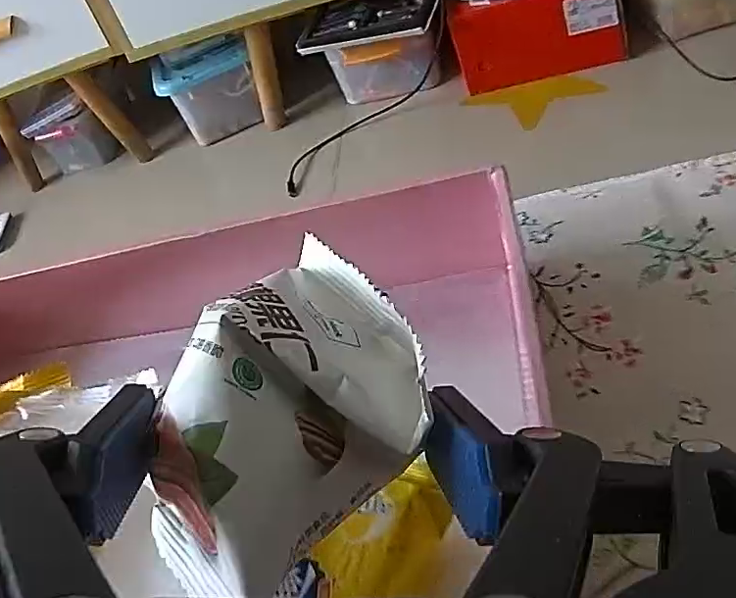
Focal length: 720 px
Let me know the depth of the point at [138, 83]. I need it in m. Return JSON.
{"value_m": 1.048}
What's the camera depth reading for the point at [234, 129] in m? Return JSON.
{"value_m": 1.054}
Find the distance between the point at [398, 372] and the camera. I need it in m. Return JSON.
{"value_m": 0.130}
